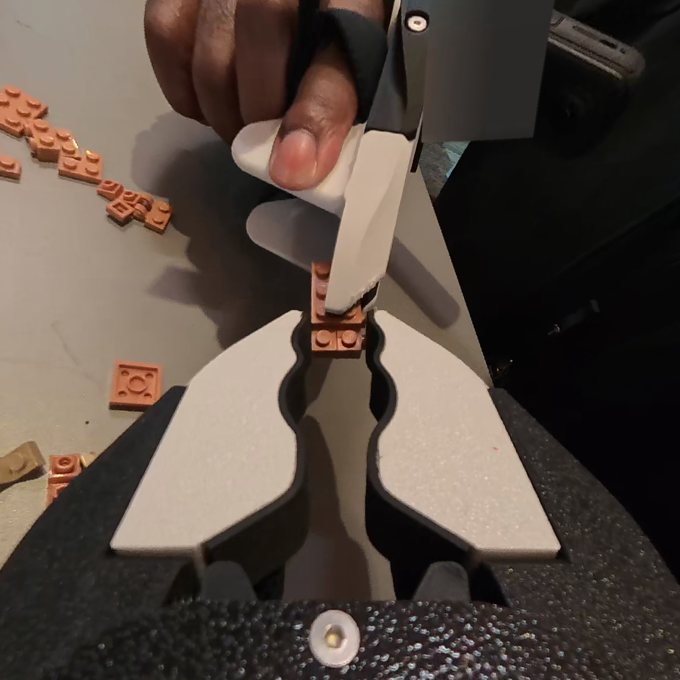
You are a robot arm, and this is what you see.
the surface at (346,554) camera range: 16.2 cm
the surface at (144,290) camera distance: 17.3 cm
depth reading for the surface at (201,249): 20.0 cm
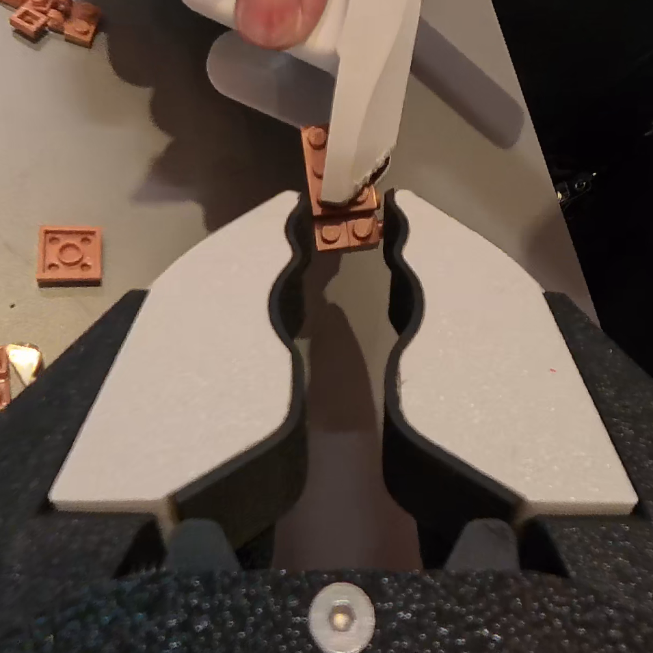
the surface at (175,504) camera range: 6.7 cm
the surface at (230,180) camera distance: 18.6 cm
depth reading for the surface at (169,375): 8.1 cm
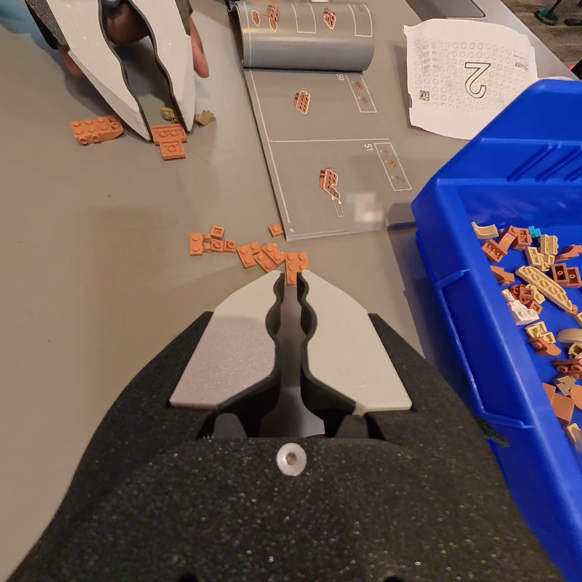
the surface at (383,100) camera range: 25.0 cm
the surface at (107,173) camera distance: 17.5 cm
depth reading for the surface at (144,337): 14.3 cm
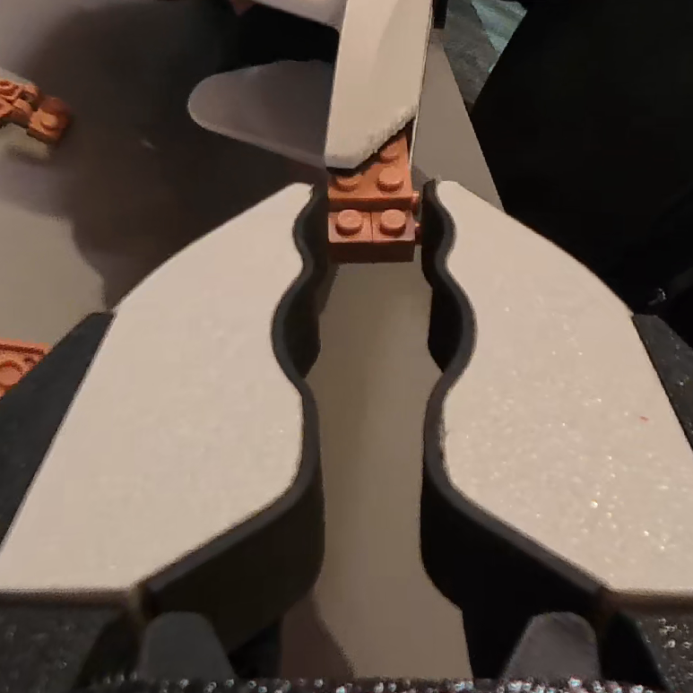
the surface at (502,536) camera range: 6.9 cm
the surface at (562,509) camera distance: 7.1 cm
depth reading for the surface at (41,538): 7.1 cm
